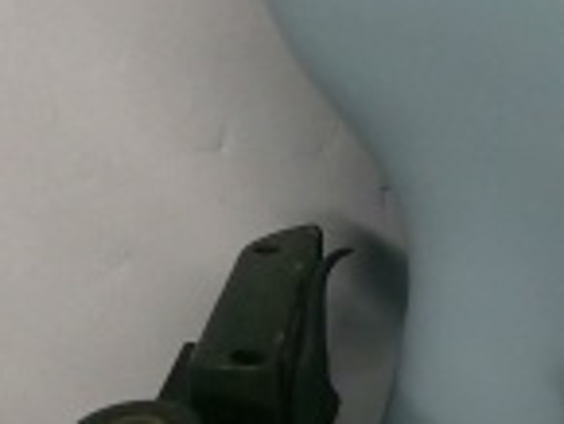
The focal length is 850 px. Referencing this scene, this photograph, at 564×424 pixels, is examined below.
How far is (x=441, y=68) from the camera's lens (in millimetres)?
75

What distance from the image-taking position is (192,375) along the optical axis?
0.072 m

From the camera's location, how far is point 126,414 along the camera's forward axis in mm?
72

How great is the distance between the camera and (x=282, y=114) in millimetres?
117

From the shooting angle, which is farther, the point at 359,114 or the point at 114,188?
the point at 114,188

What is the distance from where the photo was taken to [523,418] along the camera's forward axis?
0.259 ft

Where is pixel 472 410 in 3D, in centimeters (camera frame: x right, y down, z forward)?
(1.9, 1.9, 8.0)

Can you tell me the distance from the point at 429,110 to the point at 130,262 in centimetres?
5.5

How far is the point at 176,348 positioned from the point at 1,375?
24 millimetres

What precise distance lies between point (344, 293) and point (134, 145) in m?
0.035

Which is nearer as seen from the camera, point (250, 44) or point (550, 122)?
point (550, 122)

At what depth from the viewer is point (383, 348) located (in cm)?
11.0

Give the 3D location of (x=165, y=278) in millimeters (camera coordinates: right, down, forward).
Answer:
(-15, 9, 115)

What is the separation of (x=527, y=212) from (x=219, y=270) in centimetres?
5.0

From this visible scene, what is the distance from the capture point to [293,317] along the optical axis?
79mm

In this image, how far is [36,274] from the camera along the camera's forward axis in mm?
118

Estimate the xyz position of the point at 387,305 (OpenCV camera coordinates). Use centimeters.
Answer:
(1.4, 1.2, 11.1)

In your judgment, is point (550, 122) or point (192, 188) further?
point (192, 188)

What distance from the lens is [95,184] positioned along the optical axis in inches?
4.67

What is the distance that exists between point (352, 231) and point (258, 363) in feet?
0.141

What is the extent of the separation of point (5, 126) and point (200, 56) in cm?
2.8
